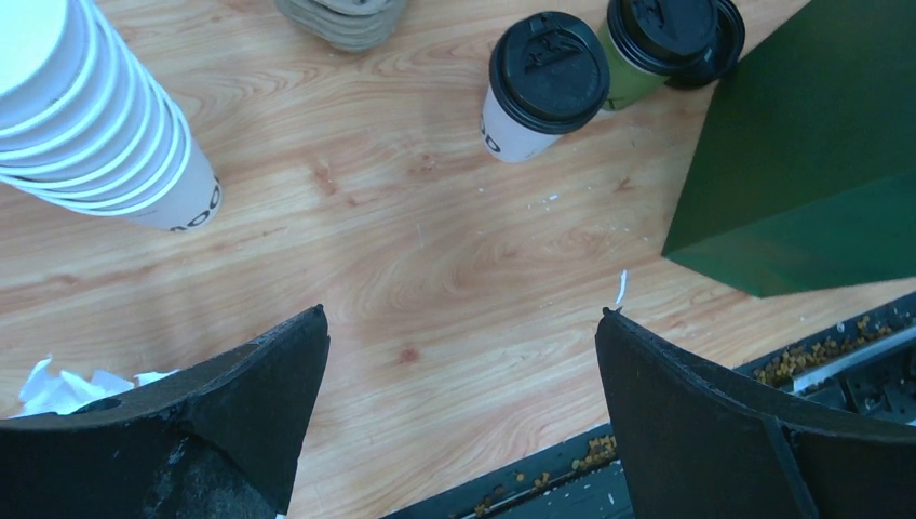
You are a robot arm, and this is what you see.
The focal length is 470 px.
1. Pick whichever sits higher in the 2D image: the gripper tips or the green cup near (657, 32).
In the 2D image, the green cup near (657, 32) appears higher than the gripper tips.
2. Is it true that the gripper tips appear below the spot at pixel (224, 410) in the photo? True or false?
False.
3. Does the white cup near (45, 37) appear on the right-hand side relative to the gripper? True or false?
False.
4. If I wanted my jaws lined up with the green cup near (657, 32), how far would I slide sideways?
Looks like 14.3 cm right.
